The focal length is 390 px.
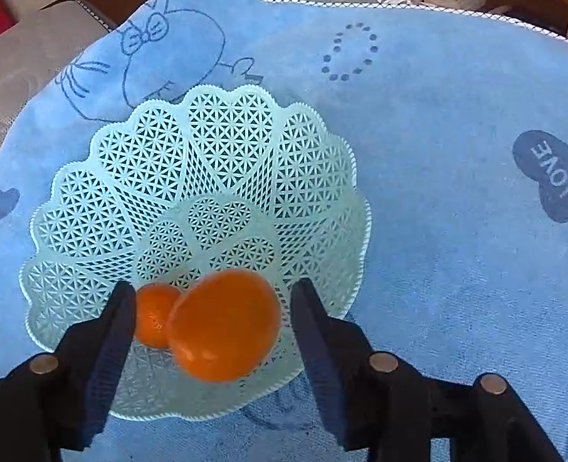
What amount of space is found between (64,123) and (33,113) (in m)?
0.038

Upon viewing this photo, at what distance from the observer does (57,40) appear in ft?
4.519

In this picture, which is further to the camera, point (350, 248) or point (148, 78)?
point (148, 78)

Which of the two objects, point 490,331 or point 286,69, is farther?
point 286,69

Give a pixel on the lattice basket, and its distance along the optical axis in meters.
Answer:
(279, 166), 0.259 meters

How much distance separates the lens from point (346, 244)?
7.94 inches

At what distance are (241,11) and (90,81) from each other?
178 millimetres

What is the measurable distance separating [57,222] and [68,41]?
1.570 m

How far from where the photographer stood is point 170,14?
0.308 metres

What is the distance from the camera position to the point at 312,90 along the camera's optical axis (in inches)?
12.80

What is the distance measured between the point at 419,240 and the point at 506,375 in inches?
4.08

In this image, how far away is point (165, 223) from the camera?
27.4 centimetres

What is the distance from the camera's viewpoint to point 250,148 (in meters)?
0.268

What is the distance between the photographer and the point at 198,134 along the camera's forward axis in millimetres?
274

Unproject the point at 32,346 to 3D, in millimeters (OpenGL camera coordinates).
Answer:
(-177, -90, -229)

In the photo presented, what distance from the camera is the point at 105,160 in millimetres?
262

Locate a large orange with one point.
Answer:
(222, 324)

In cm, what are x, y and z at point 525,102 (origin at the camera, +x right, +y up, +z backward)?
(21.6, 10.1, -27.6)

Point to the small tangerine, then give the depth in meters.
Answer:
(154, 315), 0.207 meters

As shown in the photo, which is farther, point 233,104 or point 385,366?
point 233,104
